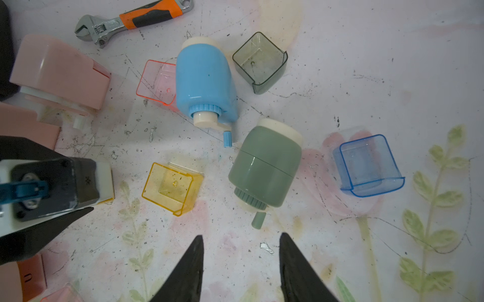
Is the sage-green plastic sharpener small enough across to fit a 2 cm opening? Answer yes or no. no
what depth is the sage-green plastic sharpener at
(in centimeters) Digits only. 14.2
